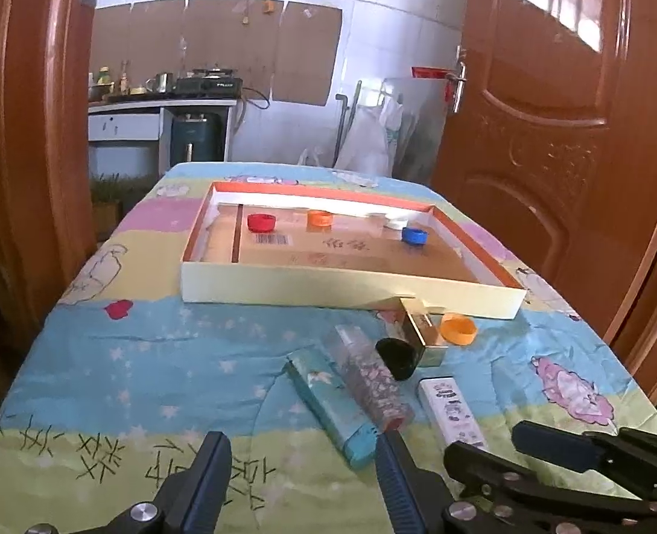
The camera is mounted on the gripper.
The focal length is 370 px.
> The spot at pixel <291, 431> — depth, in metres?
The spot at pixel <291, 431> sits about 0.174 metres away.
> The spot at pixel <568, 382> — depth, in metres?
The spot at pixel <568, 382> sits about 0.254 metres away.
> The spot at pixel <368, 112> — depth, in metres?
The spot at pixel <368, 112> sits about 1.659 metres away.
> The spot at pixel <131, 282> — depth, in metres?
The spot at pixel <131, 282> sits about 0.267 metres away.
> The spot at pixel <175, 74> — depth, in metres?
The spot at pixel <175, 74> sits about 1.845 metres away.
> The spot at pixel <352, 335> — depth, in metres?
The spot at pixel <352, 335> sits about 0.231 metres away.
